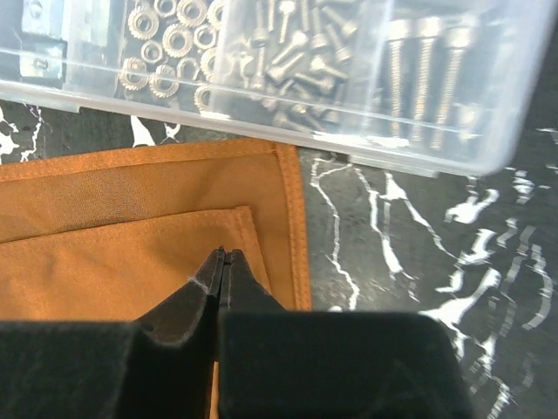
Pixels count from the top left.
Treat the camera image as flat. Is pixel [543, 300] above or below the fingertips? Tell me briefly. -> In the camera image, pixel [543, 300] is below the fingertips.
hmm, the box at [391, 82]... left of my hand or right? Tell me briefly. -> I'm going with right.
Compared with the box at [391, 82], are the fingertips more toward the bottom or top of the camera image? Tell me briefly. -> The fingertips are nearer the bottom of the camera image than the box at [391, 82].
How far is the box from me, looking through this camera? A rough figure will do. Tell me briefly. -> Around 16 cm.
